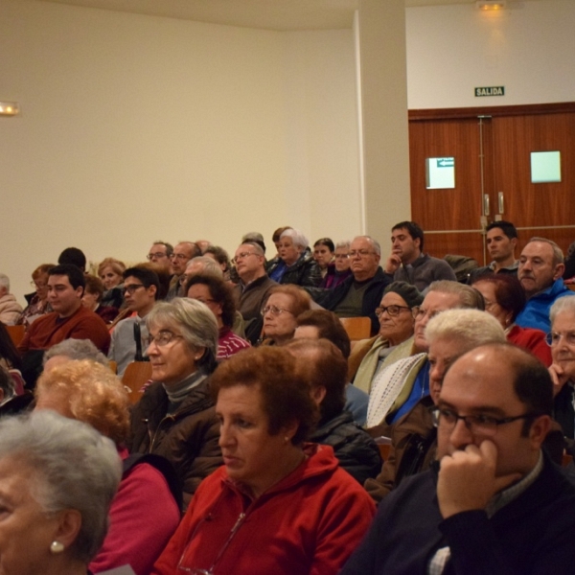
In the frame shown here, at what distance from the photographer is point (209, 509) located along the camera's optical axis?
2303 millimetres

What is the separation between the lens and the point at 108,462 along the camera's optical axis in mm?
1818

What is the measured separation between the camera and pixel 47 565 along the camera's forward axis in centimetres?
170

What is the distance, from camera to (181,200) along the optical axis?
429 inches

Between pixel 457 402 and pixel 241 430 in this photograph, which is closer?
pixel 457 402

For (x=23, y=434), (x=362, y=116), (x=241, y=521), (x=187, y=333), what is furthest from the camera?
(x=362, y=116)

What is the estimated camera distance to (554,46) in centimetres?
1042

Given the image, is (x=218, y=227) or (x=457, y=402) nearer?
(x=457, y=402)

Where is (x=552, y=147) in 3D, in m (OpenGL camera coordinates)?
(3.20, 1.70, -10.84)

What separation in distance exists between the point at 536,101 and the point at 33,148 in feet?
19.2

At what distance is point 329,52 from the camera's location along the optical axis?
1122 cm

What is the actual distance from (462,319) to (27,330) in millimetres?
4049

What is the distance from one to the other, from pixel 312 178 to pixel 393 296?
23.7ft

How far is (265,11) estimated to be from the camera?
1037cm

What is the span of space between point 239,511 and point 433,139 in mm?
8999

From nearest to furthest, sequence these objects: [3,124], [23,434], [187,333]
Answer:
[23,434] → [187,333] → [3,124]

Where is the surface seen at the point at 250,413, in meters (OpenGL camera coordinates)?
(-0.09, -0.31, -2.24)

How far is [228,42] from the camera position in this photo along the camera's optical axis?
11031 millimetres

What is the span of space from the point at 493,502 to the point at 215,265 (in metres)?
4.58

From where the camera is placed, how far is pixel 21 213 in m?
10.1

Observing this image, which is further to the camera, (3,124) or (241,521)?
(3,124)

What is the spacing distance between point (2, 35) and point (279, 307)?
22.2 feet

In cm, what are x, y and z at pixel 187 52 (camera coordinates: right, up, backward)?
(-121, 284, -1082)
